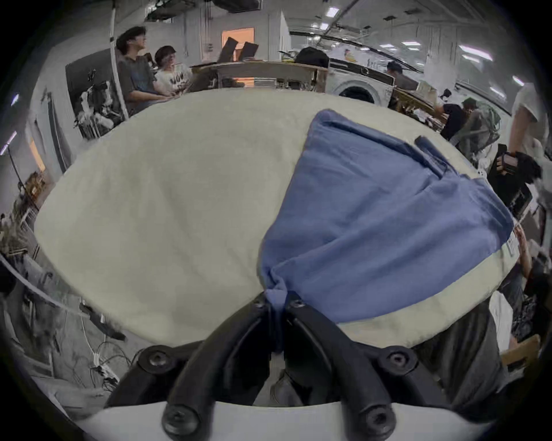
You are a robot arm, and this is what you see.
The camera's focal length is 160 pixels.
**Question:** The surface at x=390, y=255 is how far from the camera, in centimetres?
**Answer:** The surface at x=390, y=255 sits about 13.4 cm away.

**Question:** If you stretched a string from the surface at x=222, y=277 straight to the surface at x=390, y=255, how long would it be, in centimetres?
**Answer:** ~16.1 cm

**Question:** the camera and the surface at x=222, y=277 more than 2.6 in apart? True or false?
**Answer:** true

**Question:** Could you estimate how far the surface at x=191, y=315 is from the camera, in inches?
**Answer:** It's roughly 4.6 in from the lens.

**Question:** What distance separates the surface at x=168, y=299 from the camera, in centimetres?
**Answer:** Close to 12.1 cm.

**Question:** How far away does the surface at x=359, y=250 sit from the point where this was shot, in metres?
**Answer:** The camera is 0.139 m from the surface at x=359, y=250.

